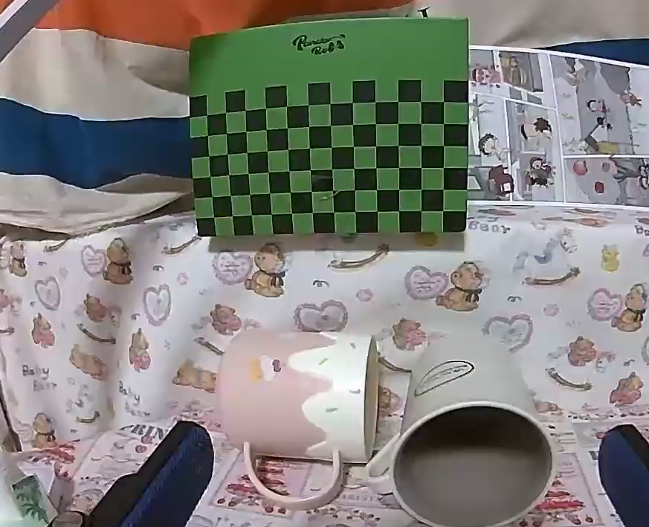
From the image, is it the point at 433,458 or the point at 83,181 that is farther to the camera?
the point at 83,181

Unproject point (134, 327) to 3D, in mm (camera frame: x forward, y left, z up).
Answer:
(346, 156, -49)

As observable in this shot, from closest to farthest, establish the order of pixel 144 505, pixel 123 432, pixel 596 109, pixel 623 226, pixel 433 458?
pixel 144 505, pixel 433 458, pixel 623 226, pixel 123 432, pixel 596 109

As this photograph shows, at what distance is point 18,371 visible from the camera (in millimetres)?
361

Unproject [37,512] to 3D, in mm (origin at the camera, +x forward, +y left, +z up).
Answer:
(154, 135, -106)

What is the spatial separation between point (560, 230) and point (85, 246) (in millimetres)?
359

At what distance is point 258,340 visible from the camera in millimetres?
278

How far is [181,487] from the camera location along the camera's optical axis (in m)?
0.09

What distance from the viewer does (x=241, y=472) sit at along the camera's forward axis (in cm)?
27.1

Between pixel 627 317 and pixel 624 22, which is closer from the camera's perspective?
pixel 627 317

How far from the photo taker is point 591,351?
0.953 feet

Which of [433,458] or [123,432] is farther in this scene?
[123,432]

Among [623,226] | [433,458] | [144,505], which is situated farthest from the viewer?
[623,226]

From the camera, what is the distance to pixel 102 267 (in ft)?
1.12

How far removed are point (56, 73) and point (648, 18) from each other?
0.55 metres

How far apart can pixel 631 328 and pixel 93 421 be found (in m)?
0.47

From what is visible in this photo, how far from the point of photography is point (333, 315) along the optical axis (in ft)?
1.01

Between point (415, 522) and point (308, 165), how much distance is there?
213mm

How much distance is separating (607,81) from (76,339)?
1.802ft

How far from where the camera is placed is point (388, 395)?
0.31 m

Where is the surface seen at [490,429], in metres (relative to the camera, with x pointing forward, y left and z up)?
(0.264, -0.104, -0.106)

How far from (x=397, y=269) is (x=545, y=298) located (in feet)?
0.35

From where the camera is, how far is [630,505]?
0.07 metres
